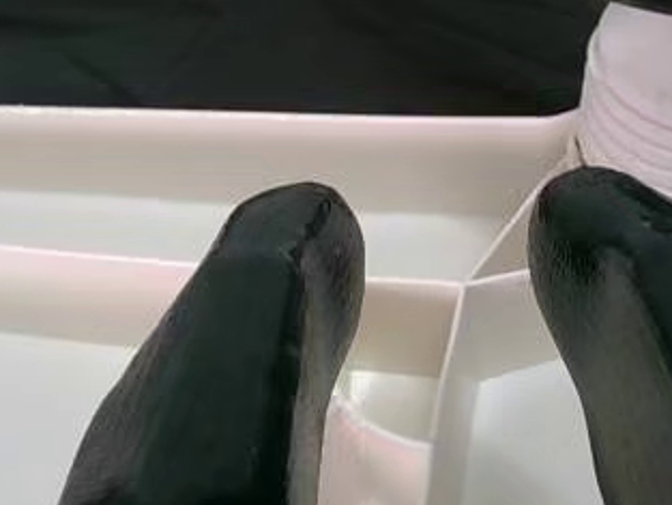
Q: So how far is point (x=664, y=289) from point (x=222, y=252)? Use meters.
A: Just about 0.037 meters.
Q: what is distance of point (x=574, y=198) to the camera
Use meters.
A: Approximately 0.091 meters.
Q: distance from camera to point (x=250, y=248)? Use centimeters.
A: About 7.8 centimeters from the camera.
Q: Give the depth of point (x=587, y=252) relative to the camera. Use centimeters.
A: It's roughly 8.1 centimeters from the lens.
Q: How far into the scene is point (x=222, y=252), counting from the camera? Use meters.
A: About 0.078 meters.
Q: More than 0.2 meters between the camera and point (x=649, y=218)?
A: No.
